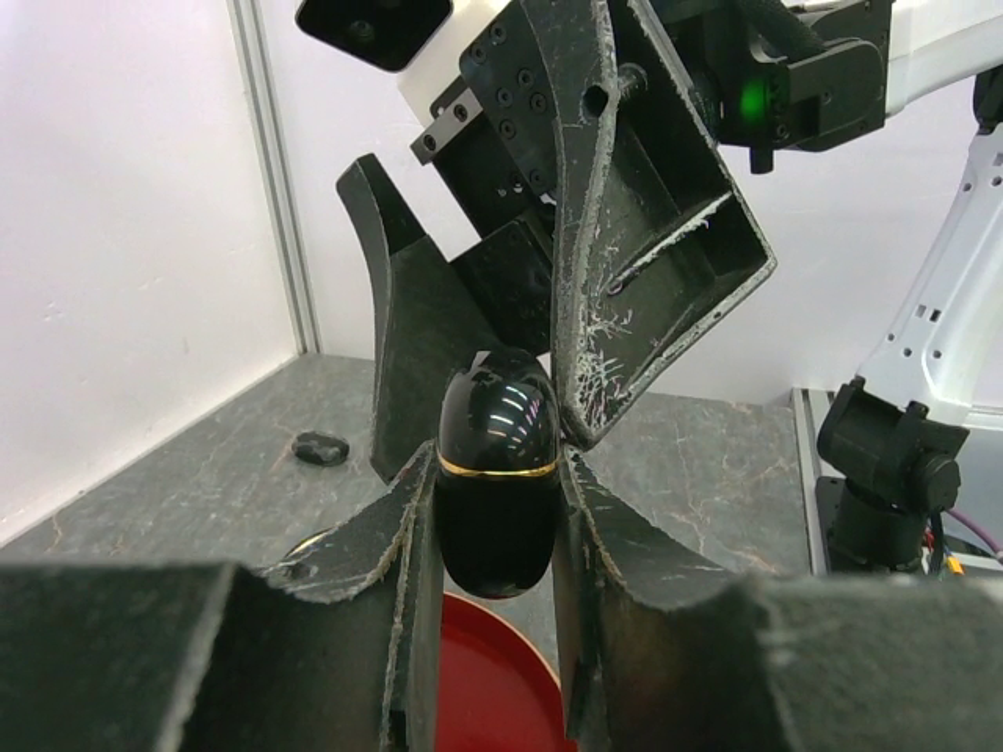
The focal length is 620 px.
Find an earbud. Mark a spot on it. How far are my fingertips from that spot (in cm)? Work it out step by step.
Where the fingertips would meet: pixel (503, 455), depth ≈ 14.9 cm
Earbud: pixel (499, 426), depth ≈ 10.6 cm
Ahead = object depth - fingertip depth = 10.6 - 14.9 = -4.3 cm
Right of the fingertips ≈ 0.0 cm
Down from the fingertips ≈ -1.0 cm
Total distance = √(ahead² + right² + down²) = √((-4.3)² + 0.0² + (-1.0)²) = 4.4 cm
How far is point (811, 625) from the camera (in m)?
0.03
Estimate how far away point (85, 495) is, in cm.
63.6
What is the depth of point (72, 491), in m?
0.65
